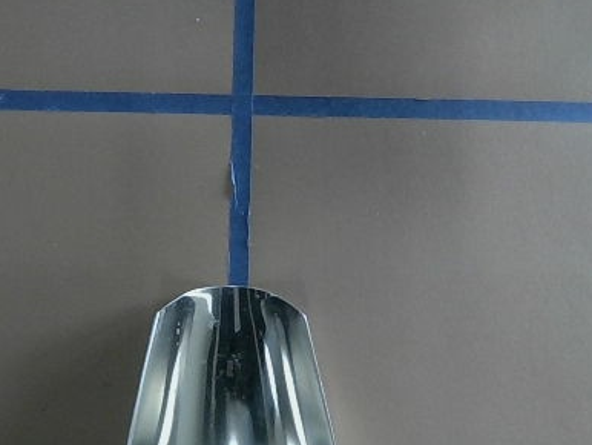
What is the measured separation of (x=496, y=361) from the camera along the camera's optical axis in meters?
0.35

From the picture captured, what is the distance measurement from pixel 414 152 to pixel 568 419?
0.495ft

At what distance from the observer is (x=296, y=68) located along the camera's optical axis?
35.3 centimetres

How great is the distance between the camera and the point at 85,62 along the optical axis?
13.67 inches

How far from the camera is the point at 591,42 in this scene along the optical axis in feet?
1.19

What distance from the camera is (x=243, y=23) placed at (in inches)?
13.90

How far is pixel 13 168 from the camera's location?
342 millimetres

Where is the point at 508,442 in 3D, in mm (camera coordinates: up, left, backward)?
(-108, -104, -345)

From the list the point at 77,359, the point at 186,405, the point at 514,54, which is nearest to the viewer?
the point at 186,405

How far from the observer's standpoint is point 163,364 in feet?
1.04

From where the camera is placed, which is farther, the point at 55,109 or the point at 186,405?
the point at 55,109

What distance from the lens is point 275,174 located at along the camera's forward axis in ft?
1.14

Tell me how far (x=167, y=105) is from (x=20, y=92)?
7.2cm

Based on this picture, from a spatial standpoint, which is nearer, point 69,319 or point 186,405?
point 186,405

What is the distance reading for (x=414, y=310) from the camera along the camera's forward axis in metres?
0.35

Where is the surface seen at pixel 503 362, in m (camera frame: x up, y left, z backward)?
(-0.069, -0.102, -0.348)

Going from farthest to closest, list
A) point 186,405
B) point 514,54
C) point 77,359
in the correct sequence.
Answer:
1. point 514,54
2. point 77,359
3. point 186,405

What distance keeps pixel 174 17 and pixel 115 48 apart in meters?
0.03

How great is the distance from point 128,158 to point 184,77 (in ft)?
0.16

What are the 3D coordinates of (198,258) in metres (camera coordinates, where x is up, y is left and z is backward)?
(-0.018, 0.048, -0.344)

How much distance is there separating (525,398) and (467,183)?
0.11 meters

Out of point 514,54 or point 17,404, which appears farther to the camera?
point 514,54

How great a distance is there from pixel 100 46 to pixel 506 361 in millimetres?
251
